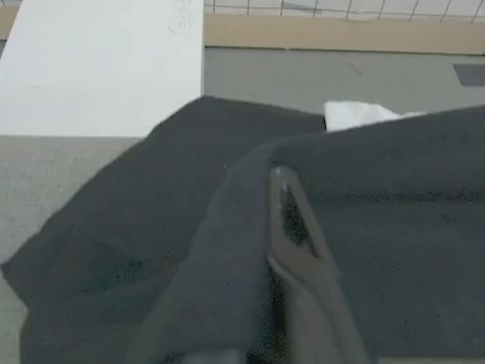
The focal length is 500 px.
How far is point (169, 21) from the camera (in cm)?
60.3
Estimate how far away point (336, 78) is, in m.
0.775
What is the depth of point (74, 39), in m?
0.576
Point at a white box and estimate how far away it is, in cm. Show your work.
Position in the image: (94, 50)
Endpoints: (6, 45), (203, 50)
Size in the image = √((203 - 6)² + (50 - 45)²) = 197 px
Real size ≈ 22.4 cm
Distance = focal length · real size / size in the image = 500 · 22.4 / 197 = 56.9 cm
